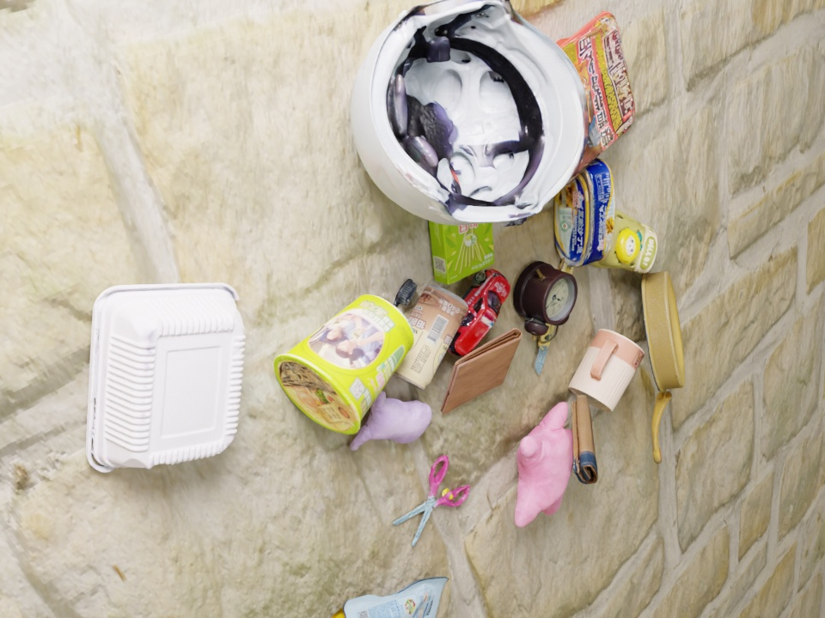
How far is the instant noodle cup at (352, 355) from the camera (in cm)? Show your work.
Edges: (380, 296), (305, 415)
Real size ≈ 14.9 cm
Apparent size = √((380 − 305)² + (415 − 296)²) = 141 px
Focal length ≈ 790 px
Distance = focal length × real size ÷ apparent size = 790 × 14.9 ÷ 141 = 83.5 cm
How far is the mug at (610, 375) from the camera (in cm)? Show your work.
Edges: (623, 335), (590, 398)
Real size ≈ 11.0 cm
Apparent size = √((623 − 590)² + (398 − 335)²) = 71 px
Distance = focal length × real size ÷ apparent size = 790 × 11.0 ÷ 71 = 122.4 cm
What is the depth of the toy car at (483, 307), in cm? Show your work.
Edges: (499, 271), (457, 355)
Real size ≈ 11.8 cm
Apparent size = √((499 − 457)² + (355 − 271)²) = 94 px
Distance = focal length × real size ÷ apparent size = 790 × 11.8 ÷ 94 = 99.2 cm
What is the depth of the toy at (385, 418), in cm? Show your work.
Edges: (350, 448), (431, 409)
Real size ≈ 10.9 cm
Apparent size = √((431 − 350)² + (448 − 409)²) = 90 px
Distance = focal length × real size ÷ apparent size = 790 × 10.9 ÷ 90 = 95.7 cm
